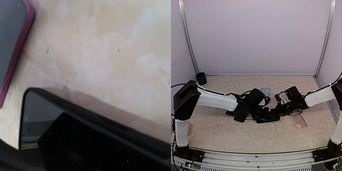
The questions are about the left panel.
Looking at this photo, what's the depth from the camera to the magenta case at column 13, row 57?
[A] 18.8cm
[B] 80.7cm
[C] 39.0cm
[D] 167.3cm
A
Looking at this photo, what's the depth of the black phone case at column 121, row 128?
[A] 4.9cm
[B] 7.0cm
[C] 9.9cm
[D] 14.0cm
C
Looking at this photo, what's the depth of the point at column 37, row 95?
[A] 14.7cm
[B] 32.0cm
A
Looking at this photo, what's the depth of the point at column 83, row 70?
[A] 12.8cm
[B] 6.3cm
A
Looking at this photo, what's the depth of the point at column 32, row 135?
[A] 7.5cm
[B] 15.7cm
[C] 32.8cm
B
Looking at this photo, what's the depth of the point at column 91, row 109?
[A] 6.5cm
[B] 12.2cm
B
